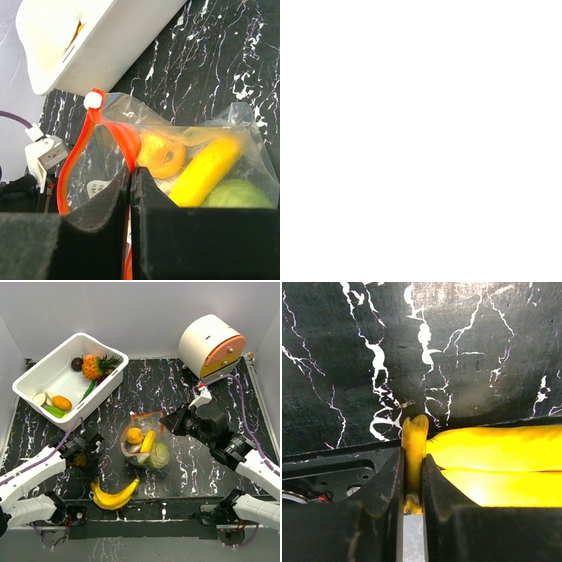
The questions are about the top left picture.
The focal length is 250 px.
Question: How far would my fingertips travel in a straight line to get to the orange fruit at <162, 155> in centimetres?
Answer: 13.0 cm

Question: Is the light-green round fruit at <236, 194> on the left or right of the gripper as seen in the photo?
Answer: Right

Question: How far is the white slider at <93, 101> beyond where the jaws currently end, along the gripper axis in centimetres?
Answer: 8.9 cm

